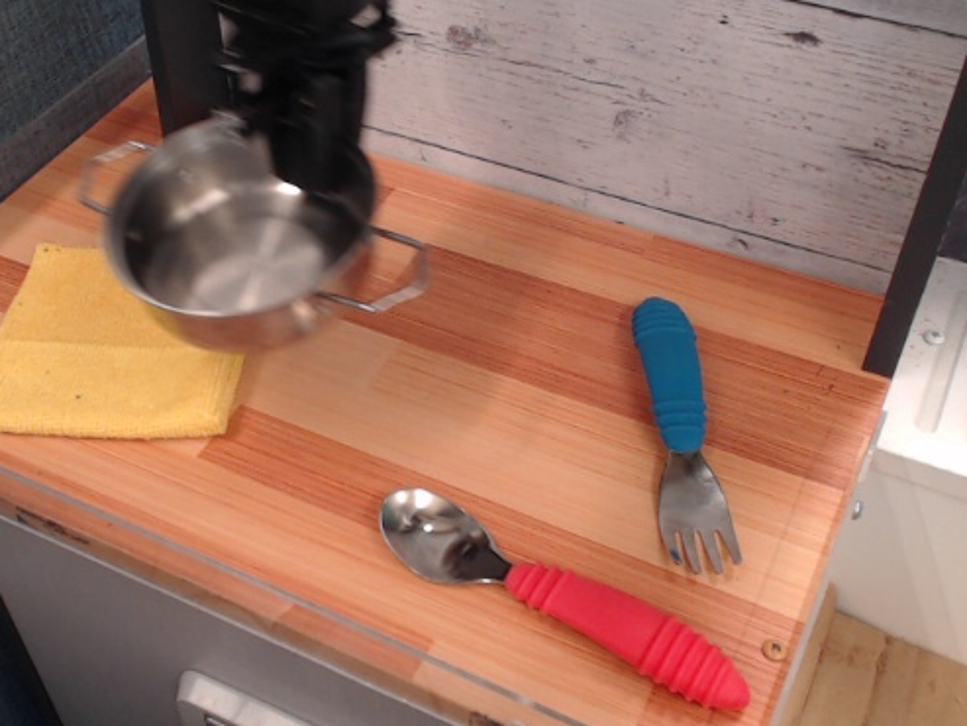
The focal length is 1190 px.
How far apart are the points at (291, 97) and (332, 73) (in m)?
0.026
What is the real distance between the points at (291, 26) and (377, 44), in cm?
5.7
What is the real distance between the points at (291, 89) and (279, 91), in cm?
0.7
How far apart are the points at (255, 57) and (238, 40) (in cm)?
1.4
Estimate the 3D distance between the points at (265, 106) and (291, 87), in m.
0.015
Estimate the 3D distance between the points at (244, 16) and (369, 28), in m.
0.061
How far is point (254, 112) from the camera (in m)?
0.408
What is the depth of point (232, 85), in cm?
39.8
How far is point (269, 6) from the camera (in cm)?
41.6
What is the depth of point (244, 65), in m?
0.391
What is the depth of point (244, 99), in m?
0.404
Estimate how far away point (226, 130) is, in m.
0.408
